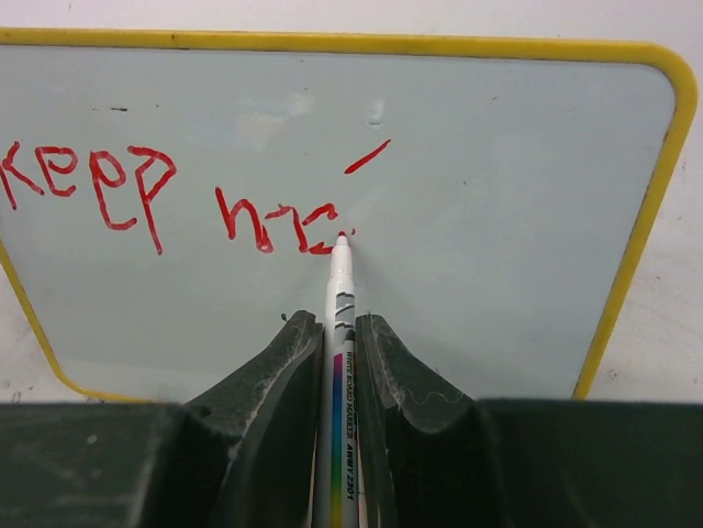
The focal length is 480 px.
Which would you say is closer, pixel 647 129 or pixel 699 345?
pixel 647 129

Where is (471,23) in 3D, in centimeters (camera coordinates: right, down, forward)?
(11.9, -23.8, 47.0)

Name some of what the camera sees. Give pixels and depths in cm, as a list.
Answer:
- white marker [338,286]: 16.6 cm

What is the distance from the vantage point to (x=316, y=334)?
12.2 centimetres

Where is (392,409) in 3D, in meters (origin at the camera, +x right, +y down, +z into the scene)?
(0.006, 0.022, 0.072)

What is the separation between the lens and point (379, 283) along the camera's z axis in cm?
21.5

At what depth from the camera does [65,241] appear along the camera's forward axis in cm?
23.3

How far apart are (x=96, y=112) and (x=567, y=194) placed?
0.618 ft

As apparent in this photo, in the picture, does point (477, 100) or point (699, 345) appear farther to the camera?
point (699, 345)

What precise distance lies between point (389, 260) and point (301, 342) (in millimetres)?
103

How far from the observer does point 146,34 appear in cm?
17.2

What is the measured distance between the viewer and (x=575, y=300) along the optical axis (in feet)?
0.66

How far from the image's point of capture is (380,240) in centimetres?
20.3

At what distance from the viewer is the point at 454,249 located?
199 millimetres

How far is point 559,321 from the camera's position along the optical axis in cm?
20.8

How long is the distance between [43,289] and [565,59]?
269mm

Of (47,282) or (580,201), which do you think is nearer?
(580,201)

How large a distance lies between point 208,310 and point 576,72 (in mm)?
191
